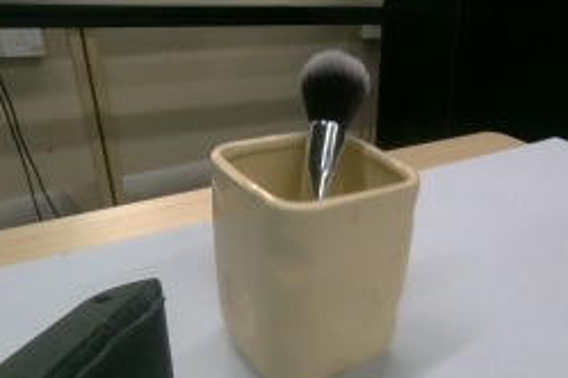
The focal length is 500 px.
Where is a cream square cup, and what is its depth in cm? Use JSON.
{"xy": [313, 260], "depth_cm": 20.7}
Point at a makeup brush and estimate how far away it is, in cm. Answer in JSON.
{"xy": [329, 114], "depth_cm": 24.9}
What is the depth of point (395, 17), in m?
1.299
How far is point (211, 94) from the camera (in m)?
1.487
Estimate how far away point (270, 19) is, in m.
1.091
